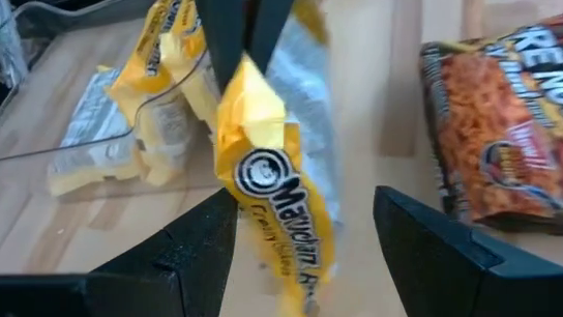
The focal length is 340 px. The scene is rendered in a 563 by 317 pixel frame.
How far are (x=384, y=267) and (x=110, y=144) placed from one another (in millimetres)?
224

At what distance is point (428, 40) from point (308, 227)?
0.714 ft

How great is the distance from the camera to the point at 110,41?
17.88 inches

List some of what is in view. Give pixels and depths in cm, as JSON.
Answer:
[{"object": "red-brown noodle packet", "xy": [532, 140], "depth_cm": 16.0}]

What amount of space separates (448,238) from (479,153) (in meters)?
0.11

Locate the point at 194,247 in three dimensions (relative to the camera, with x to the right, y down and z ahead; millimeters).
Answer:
(-18, 18, 70)

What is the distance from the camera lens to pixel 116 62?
418mm

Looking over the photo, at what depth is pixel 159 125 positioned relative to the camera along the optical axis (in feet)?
0.70

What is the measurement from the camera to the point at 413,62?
0.25m

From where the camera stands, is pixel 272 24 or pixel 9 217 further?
pixel 9 217

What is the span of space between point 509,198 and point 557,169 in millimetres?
24

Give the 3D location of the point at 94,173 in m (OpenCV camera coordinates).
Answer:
(-0.159, 0.013, 0.290)

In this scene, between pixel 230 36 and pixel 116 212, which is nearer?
pixel 230 36

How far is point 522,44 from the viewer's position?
0.594 ft

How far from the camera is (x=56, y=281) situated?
0.04 metres

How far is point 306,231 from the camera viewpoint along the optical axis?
105 mm

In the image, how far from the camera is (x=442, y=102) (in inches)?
7.57

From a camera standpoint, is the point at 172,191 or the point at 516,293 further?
the point at 172,191
